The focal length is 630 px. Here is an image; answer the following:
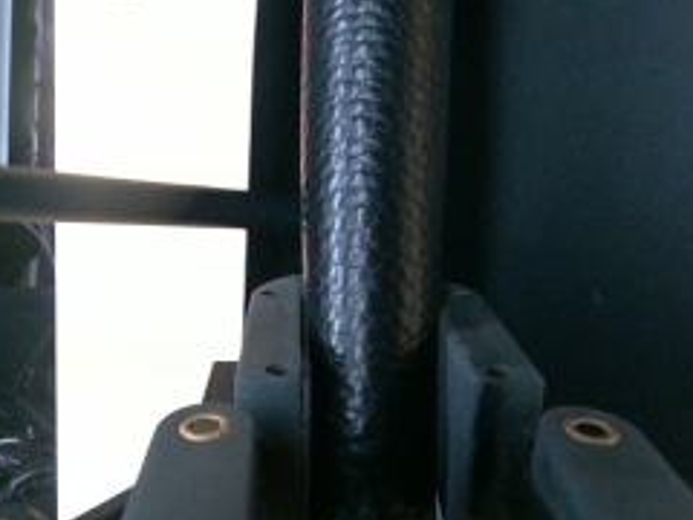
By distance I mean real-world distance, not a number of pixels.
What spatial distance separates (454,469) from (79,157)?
0.313 meters

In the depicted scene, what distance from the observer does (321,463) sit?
0.292 feet

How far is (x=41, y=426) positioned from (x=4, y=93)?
0.828 metres

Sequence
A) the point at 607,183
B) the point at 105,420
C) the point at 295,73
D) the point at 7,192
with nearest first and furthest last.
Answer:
the point at 7,192
the point at 607,183
the point at 295,73
the point at 105,420

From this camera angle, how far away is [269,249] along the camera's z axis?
0.632ft

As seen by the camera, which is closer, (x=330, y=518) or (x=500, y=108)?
(x=330, y=518)

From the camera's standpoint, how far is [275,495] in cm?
7.9

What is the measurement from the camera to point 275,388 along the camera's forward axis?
0.253 ft

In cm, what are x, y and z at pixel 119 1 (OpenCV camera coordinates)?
(-11.0, -12.5, 30.2)

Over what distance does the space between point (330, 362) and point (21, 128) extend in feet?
5.004

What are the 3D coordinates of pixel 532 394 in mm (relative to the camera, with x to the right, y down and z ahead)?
(23, 16, 78)

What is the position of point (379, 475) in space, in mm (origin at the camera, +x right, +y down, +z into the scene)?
(5, 30, 88)

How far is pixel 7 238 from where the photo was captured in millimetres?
1508

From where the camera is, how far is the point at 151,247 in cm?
29.3

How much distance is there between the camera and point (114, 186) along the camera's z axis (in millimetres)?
148

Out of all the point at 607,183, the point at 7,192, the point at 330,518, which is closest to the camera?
the point at 330,518

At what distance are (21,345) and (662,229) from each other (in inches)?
64.10

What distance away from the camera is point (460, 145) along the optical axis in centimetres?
18.2

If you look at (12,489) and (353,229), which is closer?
(353,229)

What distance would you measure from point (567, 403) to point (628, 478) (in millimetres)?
105

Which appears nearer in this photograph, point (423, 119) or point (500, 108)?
point (423, 119)

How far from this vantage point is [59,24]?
1.146 ft

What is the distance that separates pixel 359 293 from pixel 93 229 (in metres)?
0.279
